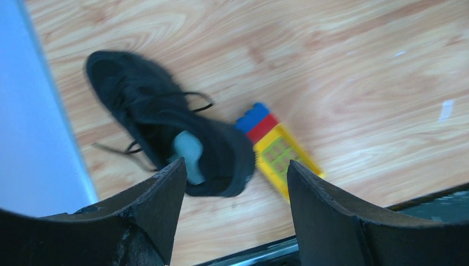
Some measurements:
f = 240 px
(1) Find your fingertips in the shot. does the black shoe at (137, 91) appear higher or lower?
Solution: Higher.
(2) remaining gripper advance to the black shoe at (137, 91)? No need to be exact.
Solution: 13 centimeters.
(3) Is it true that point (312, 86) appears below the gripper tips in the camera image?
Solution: No.
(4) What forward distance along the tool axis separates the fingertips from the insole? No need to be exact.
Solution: 7 centimeters.
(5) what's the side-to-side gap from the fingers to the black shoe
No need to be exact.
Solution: 12 centimeters left.
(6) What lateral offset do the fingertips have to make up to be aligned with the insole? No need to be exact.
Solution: 5 centimeters left.
